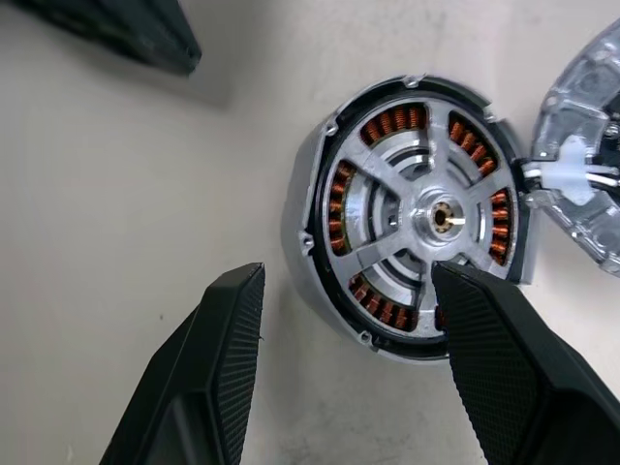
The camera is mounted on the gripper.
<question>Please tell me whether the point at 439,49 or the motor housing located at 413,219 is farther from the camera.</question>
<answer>the point at 439,49</answer>
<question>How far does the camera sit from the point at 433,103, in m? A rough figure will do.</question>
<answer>about 0.13 m</answer>
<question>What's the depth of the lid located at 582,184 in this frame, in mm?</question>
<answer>about 127 mm</answer>
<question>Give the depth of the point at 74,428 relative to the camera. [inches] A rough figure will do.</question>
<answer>about 4 in</answer>
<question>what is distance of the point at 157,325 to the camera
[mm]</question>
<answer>about 122 mm</answer>
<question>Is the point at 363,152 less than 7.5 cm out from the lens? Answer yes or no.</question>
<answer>no</answer>
